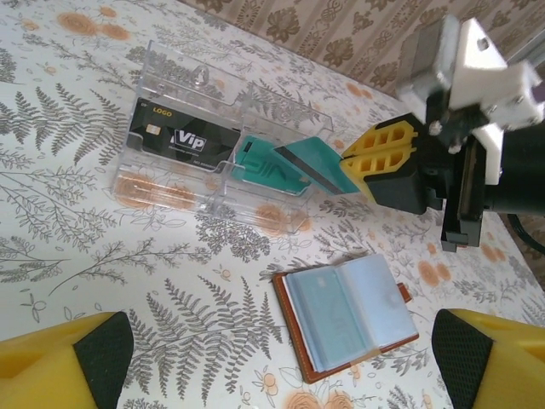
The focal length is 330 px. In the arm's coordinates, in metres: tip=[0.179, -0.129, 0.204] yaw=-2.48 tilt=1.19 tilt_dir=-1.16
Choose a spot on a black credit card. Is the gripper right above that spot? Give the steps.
Black credit card: at (176, 135)
Where the gripper would land: (136, 406)
Error right in the image: about -0.026 m, after correcting for the viewing angle (in raw pixels, the point is right of the landing spot)
Error up in the image: about 0.204 m
Image right, in the arm's axes = (cos(yaw), sin(yaw)) = (cos(-2.48), sin(-2.48)) = (-0.789, -0.614)
Image up, in the arm's axes = (-sin(yaw), cos(yaw)) = (0.614, -0.789)
Move = error right * image right + error up * image up = -0.026 * (-0.789, -0.614) + 0.204 * (0.614, -0.789) = (0.146, -0.145) m
New position = tip + move = (0.179, -0.129) + (0.146, -0.145) = (0.325, -0.274) m
Distance to move = sqrt(0.146^2 + (-0.145)^2) = 0.206 m
Lined up (within 0.02 m)? 0.206 >= 0.02, so no
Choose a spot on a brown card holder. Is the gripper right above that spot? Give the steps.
Brown card holder: at (311, 377)
Where the gripper would land: (136, 406)
Error right in the image: about 0.142 m
Error up in the image: about 0.030 m
Image right, in the arm's axes = (cos(yaw), sin(yaw)) = (cos(-2.48), sin(-2.48)) = (-0.789, -0.614)
Image up, in the arm's axes = (-sin(yaw), cos(yaw)) = (0.614, -0.789)
Move = error right * image right + error up * image up = 0.142 * (-0.789, -0.614) + 0.030 * (0.614, -0.789) = (-0.094, -0.111) m
New position = tip + move = (0.179, -0.129) + (-0.094, -0.111) = (0.085, -0.240) m
Distance to move = sqrt((-0.094)^2 + (-0.111)^2) = 0.145 m
Lined up (within 0.02 m)? 0.145 >= 0.02, so no
